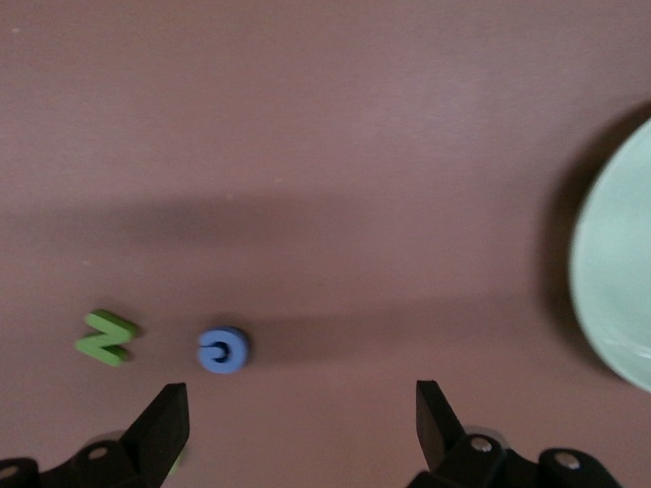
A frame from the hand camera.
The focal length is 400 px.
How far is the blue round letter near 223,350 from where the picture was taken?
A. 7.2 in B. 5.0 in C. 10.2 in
C
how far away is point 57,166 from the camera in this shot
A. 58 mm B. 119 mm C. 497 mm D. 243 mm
D
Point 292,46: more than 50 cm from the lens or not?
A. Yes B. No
B
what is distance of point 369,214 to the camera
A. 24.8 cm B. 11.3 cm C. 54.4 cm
A
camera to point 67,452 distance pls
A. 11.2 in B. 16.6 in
A
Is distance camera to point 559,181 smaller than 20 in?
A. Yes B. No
A
